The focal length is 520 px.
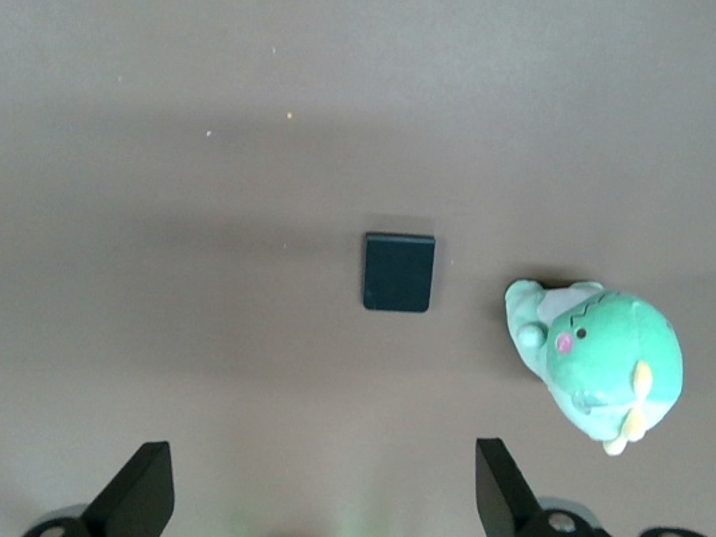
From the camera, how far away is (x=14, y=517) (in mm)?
703

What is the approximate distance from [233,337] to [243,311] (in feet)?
0.117

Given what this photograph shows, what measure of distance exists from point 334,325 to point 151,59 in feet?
1.079

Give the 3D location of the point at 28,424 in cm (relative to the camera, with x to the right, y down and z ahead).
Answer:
(-41.5, 19.6, 64.8)

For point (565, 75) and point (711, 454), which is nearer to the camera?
point (565, 75)

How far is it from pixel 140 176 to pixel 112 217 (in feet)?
0.186

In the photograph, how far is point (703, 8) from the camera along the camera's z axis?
45.6 cm

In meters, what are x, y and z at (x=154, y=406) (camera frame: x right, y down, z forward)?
(-0.248, 0.169, 0.630)

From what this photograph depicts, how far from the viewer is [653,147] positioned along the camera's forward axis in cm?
50.0

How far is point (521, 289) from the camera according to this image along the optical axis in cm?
53.4

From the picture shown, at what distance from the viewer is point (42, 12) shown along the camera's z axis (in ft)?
1.580

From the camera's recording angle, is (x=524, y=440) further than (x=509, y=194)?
Yes

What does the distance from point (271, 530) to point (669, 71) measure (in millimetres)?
706

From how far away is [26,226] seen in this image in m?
0.556

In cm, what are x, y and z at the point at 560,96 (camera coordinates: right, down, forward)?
(19.3, -16.4, 48.8)

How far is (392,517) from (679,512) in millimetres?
364

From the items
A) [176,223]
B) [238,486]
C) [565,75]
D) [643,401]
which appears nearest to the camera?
[643,401]

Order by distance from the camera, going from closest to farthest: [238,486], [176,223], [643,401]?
[643,401]
[176,223]
[238,486]

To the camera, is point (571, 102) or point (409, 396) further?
point (409, 396)

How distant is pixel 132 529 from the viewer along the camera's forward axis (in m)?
0.124

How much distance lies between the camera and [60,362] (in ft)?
2.013

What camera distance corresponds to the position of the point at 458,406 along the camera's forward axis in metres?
0.611

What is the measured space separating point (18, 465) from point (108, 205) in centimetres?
39.2
